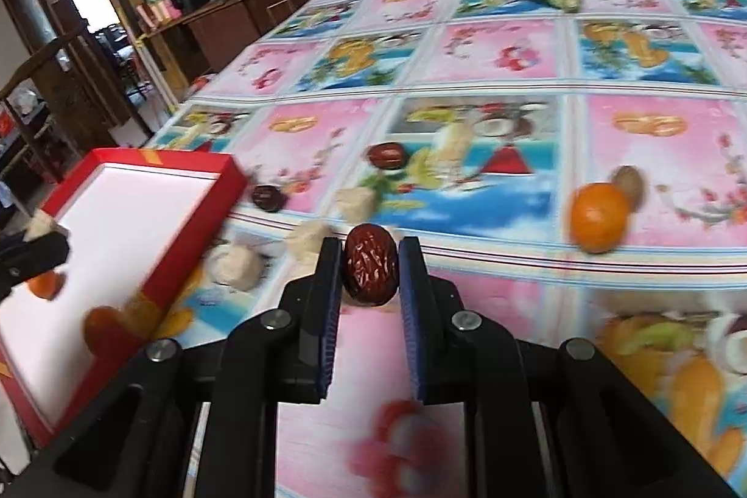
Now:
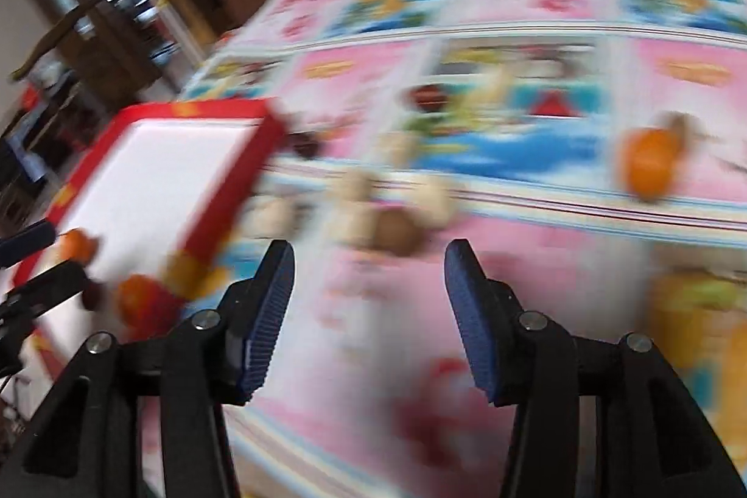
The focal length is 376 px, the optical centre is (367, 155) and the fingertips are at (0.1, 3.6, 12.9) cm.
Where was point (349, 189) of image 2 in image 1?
[309, 241]
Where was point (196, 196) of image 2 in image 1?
[161, 243]
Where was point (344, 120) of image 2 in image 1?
[307, 175]
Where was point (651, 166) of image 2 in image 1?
[603, 219]
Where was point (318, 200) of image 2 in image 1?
[280, 251]
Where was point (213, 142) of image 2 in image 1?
[179, 191]
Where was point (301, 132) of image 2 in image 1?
[265, 185]
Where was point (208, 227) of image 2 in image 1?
[170, 274]
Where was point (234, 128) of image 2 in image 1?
[200, 179]
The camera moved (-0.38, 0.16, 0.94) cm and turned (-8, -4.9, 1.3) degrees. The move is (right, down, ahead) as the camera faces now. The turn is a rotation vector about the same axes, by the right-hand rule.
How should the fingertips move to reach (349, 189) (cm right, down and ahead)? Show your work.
In image 1: (309, 241)
Lens distortion: small
Without the rotation = (309, 241) rotated by (8, 4.9, -1.3) degrees = (344, 187)
Parallax in x = 344 - 349 = -5 px, too small to triangulate
Depth by eye ≈ 18.5 cm
Right of the camera = (x - centre x) × depth / focal length = (349 - 367) × 18.5 / 376 = -0.9 cm
Down from the camera = (y - centre y) × depth / focal length = (189 - 155) × 18.5 / 376 = 1.7 cm
From the fingertips = (right, down, depth) - fingertips = (-0.9, 1.7, 18.5) - (0.1, 3.6, 12.9) = (-1.0, -1.9, 5.6) cm
Is that point where the fingertips would close? no
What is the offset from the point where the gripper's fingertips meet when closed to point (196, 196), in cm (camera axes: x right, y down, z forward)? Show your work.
In image 1: (161, 243)
Lens distortion: too large to triangulate
Depth by eye ≈ 25.0 cm
Right of the camera ≈ -12.3 cm
Down from the camera ≈ 3.0 cm
From the fingertips = (right, down, depth) - fingertips = (-12.3, 3.0, 25.0) - (0.1, 3.6, 12.9) = (-12.4, -0.6, 12.1) cm
Is that point where the fingertips would close? no
